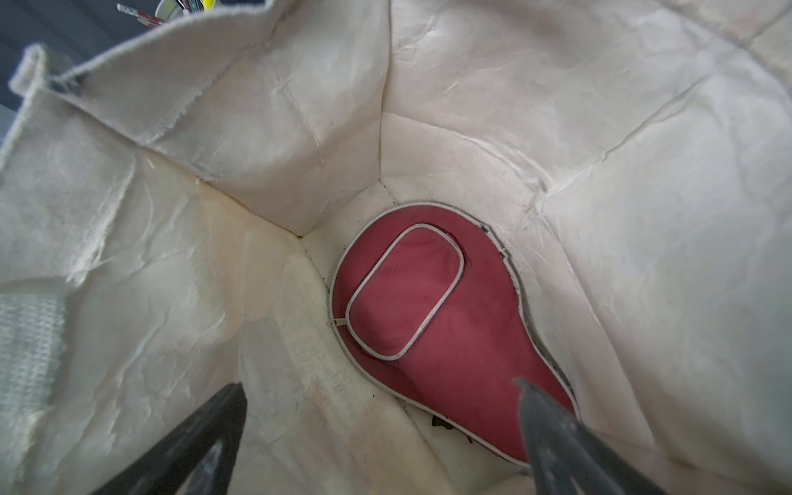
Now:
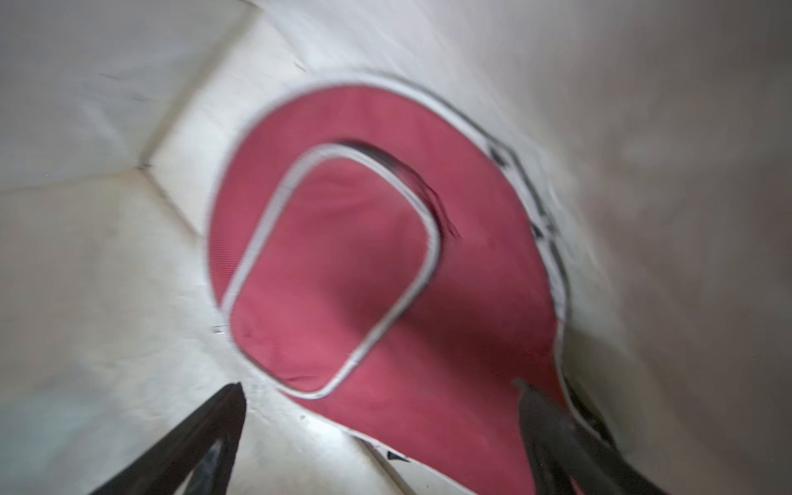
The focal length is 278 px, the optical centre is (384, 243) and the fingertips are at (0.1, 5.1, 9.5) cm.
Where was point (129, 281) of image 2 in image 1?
[292, 287]
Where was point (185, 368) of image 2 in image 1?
[312, 344]
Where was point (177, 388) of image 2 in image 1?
[308, 353]
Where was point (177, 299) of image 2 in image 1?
[309, 305]
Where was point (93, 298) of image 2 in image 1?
[280, 289]
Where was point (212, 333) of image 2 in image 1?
[326, 328]
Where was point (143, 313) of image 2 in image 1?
[295, 306]
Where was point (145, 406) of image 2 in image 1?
[295, 355]
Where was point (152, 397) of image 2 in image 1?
[298, 352]
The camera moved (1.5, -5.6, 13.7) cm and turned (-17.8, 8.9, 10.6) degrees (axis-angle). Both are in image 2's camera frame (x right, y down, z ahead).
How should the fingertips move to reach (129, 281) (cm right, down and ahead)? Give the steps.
In image 1: (292, 287)
Lens distortion: small
Without the rotation = (292, 287) rotated by (17.8, -8.9, -10.6) degrees = (245, 222)
Parallax in x = 245 − 129 = 116 px
Pixels from centre = 245 − 384 = -139 px
Depth = (focal length × move right − pixels from centre × move ahead) ÷ parallax = (278 × 1.5 − (-139) × 13.7) ÷ 116 = (417 − (-1904.3)) ÷ 116 = 2321.3 ÷ 116 = 20.0 cm
Right of the camera ≈ -18.4 cm
Down from the camera ≈ 2.5 cm
Offset = (right, down, depth) − fingertips = (-18.4, 2.5, 20.0) − (0.1, 5.1, 9.5) = (-18.5, -2.6, 10.5) cm
Would closing now pinch that exact spot? no
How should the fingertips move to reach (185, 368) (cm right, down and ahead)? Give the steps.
In image 1: (312, 344)
Lens distortion: small
Without the rotation = (312, 344) rotated by (17.8, -8.9, -10.6) degrees = (282, 271)
Parallax in x = 282 − 185 = 97 px
Pixels from centre = 282 − 384 = -102 px
Depth = (focal length × move right − pixels from centre × move ahead) ÷ parallax = (278 × 1.5 − (-102) × 13.7) ÷ 97 = (417 − (-1397.4)) ÷ 97 = 1814.4 ÷ 97 = 18.7 cm
Right of the camera ≈ -13.4 cm
Down from the camera ≈ 7.9 cm
Offset = (right, down, depth) − fingertips = (-13.4, 7.9, 18.7) − (0.1, 5.1, 9.5) = (-13.5, 2.8, 9.2) cm
Would closing now pinch that exact spot? no
